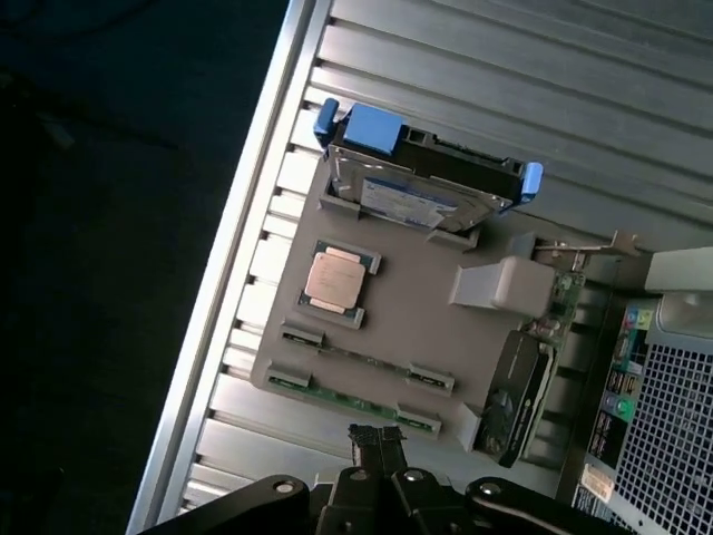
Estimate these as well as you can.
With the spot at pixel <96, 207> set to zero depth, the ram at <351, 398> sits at -85.5 cm.
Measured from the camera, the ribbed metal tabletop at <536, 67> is 38.9 cm away.
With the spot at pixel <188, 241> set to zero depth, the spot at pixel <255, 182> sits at -82.1 cm.
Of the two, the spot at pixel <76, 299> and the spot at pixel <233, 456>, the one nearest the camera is the spot at pixel <233, 456>.
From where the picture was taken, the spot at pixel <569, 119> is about 38.7 cm away.
